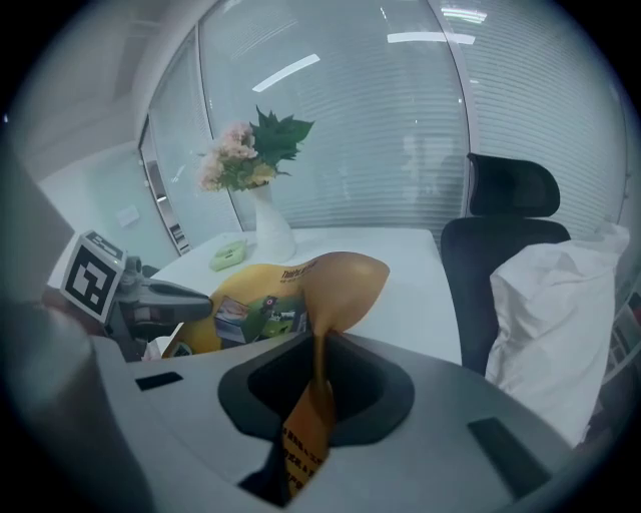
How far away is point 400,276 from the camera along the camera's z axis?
0.885 feet

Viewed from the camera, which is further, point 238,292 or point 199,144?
point 199,144

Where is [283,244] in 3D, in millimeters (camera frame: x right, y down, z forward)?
(-96, -27, 378)

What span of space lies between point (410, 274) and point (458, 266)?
0.357ft

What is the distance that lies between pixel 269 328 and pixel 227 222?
900mm

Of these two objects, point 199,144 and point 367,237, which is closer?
point 367,237

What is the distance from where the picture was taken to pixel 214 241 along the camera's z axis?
77.7 cm

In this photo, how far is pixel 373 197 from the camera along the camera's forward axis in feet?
1.59

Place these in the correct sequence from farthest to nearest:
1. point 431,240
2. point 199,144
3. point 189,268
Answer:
point 199,144
point 189,268
point 431,240

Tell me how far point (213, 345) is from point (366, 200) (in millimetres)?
551

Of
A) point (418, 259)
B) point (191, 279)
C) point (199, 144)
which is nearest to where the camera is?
point (418, 259)

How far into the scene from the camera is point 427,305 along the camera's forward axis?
0.659 feet

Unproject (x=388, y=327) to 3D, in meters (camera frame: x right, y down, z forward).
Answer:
(0.092, 0.099, 0.189)

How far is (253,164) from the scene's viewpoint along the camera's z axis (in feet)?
0.85

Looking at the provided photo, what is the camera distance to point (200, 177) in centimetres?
21.2

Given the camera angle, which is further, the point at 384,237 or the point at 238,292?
the point at 384,237

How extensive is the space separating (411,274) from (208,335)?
0.35m

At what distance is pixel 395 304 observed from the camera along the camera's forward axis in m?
0.22

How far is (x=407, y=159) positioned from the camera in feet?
1.25

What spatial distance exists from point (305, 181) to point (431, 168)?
17.10 inches

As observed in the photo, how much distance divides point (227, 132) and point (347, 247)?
373 millimetres

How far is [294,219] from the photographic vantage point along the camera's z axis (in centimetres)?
66.1

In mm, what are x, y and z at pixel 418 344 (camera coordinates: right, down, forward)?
(122, 112, 157)
